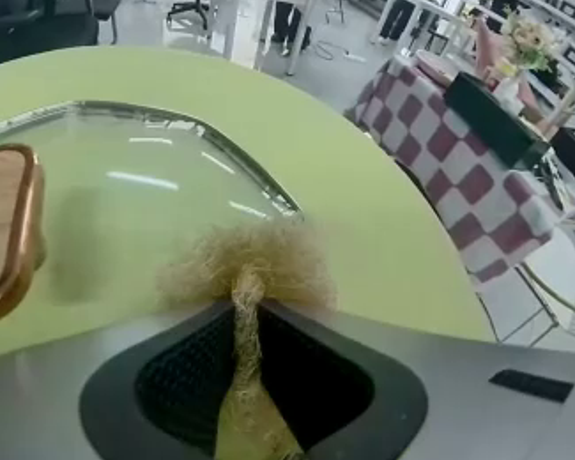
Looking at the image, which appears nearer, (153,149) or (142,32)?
(153,149)

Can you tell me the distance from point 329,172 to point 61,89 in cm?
27.8

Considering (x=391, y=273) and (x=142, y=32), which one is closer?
(x=391, y=273)

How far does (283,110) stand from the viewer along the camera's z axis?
0.855ft

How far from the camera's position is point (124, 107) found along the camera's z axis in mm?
185

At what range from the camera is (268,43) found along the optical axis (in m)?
2.045

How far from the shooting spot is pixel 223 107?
0.776 ft

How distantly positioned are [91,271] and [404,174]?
274 mm

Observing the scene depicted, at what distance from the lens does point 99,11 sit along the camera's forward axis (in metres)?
0.875

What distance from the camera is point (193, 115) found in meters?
0.217

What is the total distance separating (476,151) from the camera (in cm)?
55.6

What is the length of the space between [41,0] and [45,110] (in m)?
1.547

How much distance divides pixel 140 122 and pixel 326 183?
0.166 metres

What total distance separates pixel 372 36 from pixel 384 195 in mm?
3833

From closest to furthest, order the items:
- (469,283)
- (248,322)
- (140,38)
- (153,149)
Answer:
(248,322)
(153,149)
(469,283)
(140,38)

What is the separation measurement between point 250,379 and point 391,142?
32.50 inches

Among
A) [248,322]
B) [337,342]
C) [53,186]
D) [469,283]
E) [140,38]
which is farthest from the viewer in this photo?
[140,38]

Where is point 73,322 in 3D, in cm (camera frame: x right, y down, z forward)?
(-10.7, 5.4, 11.3)

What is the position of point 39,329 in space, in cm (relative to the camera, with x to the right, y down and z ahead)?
(-12.3, 6.0, 10.4)

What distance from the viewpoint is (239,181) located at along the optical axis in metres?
0.191

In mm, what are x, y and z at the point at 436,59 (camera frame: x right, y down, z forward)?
(520, -535, 738)

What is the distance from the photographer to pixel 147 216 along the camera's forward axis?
15.6 centimetres

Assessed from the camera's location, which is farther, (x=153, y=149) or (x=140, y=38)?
(x=140, y=38)
